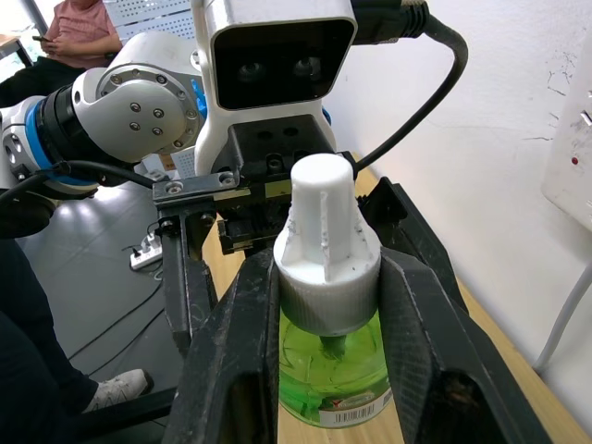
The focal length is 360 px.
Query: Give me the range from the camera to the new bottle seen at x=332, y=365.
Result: around 100 mm
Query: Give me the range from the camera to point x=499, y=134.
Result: around 317 mm
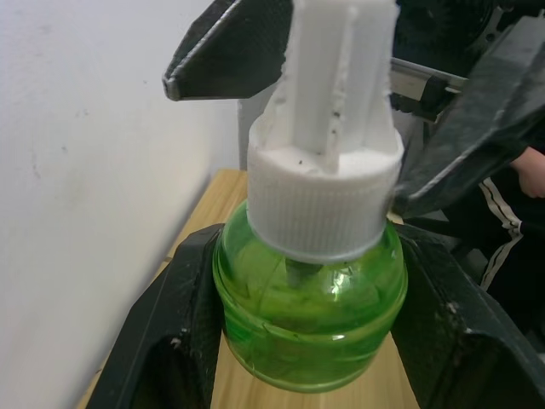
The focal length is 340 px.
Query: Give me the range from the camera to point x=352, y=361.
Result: around 69 mm
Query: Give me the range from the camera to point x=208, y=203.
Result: around 485 mm
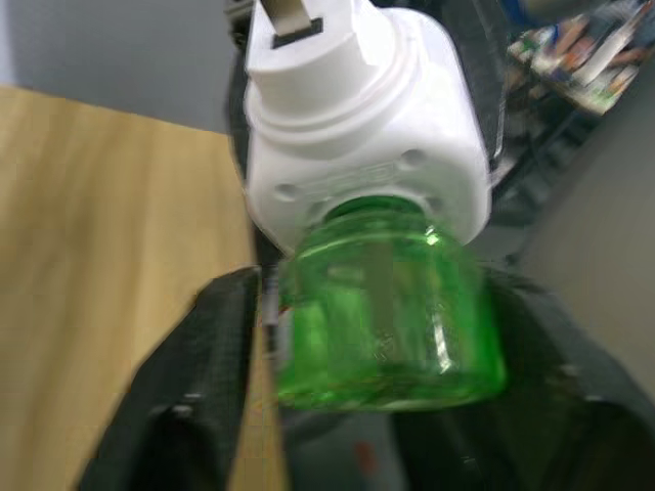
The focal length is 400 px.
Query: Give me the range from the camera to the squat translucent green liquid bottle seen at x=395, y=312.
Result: around 68 mm
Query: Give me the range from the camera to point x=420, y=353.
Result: around 64 mm
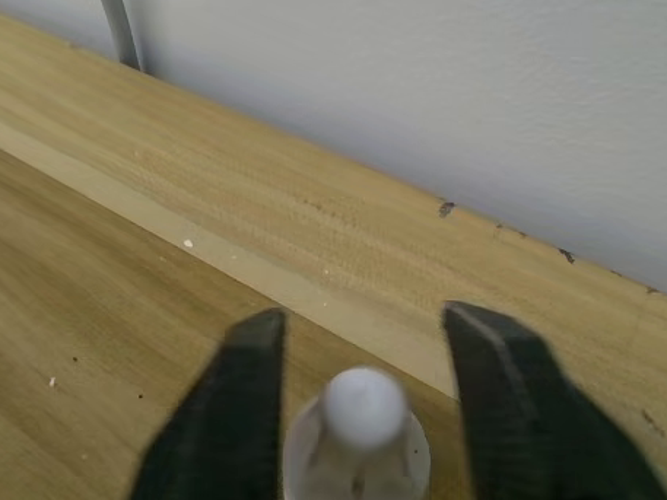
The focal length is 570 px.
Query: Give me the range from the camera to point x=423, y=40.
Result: around 165 mm
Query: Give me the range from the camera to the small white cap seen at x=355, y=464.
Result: around 96 mm
